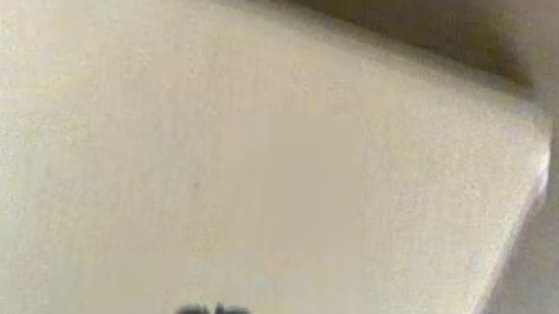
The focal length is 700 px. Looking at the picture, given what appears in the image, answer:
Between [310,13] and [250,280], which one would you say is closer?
[250,280]

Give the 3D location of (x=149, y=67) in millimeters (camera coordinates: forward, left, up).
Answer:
(181, 35, 24)

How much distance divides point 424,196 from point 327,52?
0.129 feet

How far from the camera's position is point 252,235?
173 millimetres

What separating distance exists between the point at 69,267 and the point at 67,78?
5.3 centimetres

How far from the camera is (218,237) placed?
176mm

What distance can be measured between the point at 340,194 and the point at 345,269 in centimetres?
1.7

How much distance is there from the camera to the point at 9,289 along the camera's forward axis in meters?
0.198

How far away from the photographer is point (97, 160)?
0.619 feet

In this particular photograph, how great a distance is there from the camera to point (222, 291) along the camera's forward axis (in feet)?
0.580

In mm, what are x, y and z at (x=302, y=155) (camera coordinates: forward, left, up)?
(167, -5, 1)

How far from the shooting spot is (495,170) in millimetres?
154

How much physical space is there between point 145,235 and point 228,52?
53 millimetres

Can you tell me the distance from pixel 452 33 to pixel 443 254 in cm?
12.1

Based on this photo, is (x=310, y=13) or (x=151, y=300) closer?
(x=151, y=300)

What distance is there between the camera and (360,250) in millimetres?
164

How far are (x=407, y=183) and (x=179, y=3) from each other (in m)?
0.073

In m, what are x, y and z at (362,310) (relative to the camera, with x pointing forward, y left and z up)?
(0.165, -0.018, -0.034)

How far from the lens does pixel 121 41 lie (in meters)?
0.184

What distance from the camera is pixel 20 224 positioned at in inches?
7.80
